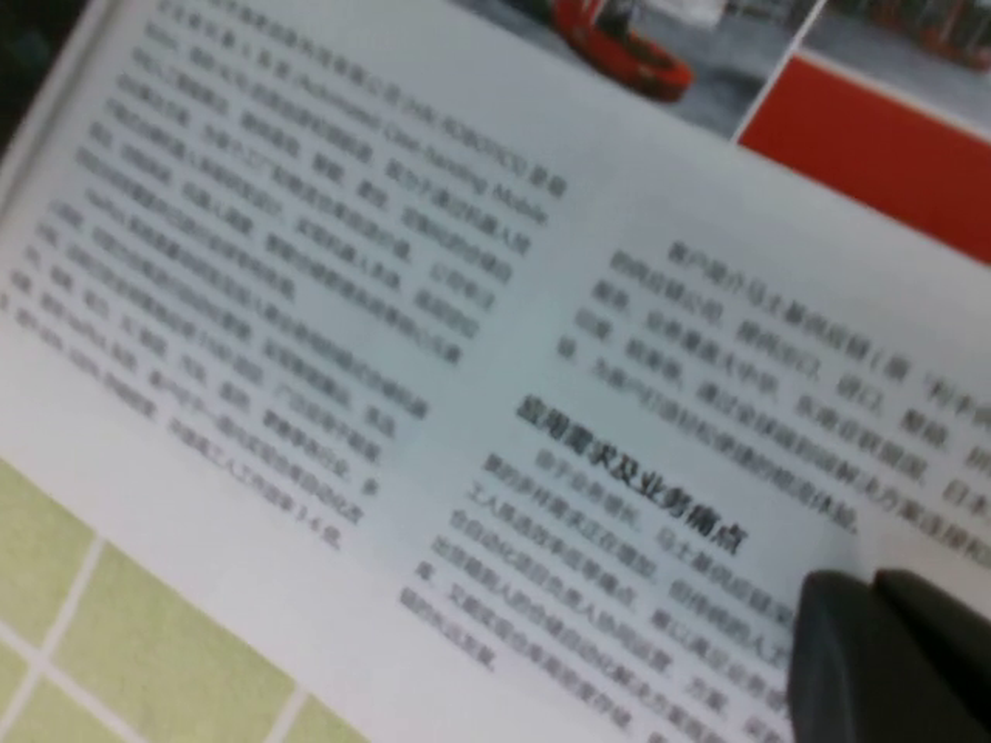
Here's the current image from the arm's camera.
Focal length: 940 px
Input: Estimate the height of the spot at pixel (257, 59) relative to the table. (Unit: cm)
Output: Its height is 0.0 cm.
